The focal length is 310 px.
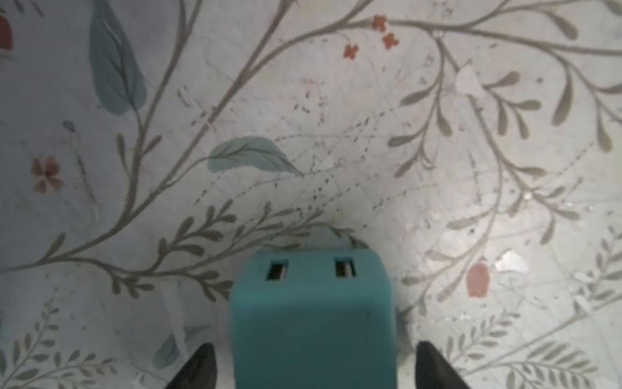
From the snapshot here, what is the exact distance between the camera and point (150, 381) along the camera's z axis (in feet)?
0.362

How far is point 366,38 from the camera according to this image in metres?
0.083

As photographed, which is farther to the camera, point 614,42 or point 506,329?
point 506,329

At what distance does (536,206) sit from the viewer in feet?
0.300

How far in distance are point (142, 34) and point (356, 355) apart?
9.6 centimetres

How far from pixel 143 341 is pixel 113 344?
11 mm

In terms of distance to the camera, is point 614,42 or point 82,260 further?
point 82,260

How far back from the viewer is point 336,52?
0.276ft

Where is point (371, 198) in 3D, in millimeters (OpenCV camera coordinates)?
(18, 1, 93)

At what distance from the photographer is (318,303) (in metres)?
0.075

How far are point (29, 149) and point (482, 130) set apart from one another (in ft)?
0.432

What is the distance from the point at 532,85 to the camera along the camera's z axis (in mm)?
84

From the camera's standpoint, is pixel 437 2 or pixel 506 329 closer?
pixel 437 2

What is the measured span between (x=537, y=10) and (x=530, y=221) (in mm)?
54

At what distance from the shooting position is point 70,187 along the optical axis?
0.314ft

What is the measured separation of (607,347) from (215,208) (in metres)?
0.131

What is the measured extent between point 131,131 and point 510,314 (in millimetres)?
127

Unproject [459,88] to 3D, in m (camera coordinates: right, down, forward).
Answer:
(0.041, -0.027, 0.085)

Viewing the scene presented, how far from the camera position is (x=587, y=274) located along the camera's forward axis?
0.096 metres

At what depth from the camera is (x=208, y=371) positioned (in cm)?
9.1

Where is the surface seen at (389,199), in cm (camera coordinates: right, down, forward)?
(2.3, 0.1, 9.3)
